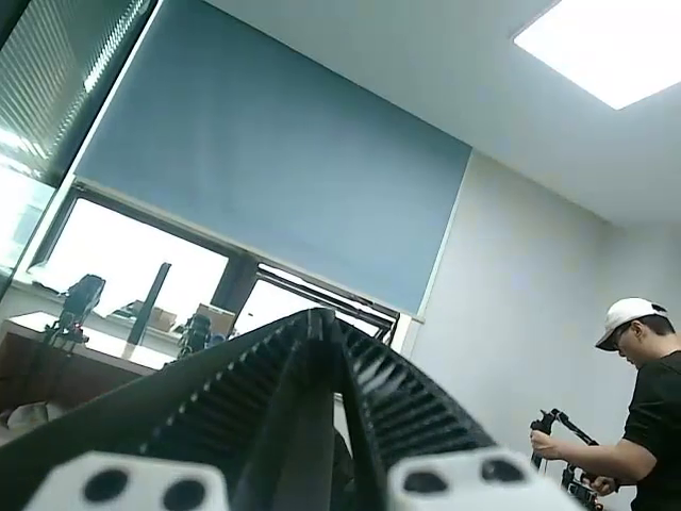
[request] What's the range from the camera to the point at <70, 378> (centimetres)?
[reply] About 139.6 centimetres from the camera.
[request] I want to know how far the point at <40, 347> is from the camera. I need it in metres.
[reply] It's roughly 1.368 metres from the lens.
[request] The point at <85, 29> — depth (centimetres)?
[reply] 180.7 centimetres, roughly.
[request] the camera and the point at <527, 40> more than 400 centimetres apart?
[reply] no
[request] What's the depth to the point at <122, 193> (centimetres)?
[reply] The point at <122, 193> sits about 218.1 centimetres away.
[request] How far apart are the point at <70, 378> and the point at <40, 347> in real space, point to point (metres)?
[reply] I get 0.120 metres.
